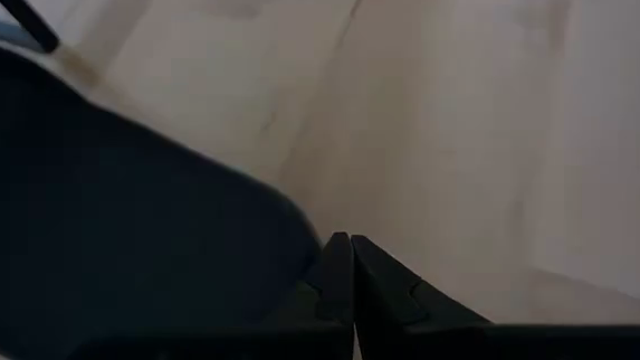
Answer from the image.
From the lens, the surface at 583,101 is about 0.144 m away.
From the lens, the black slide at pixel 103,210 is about 0.149 m away.
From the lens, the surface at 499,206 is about 0.130 m away.
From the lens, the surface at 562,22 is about 0.162 m away.
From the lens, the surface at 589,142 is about 0.136 m away.
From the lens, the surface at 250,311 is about 0.124 m away.
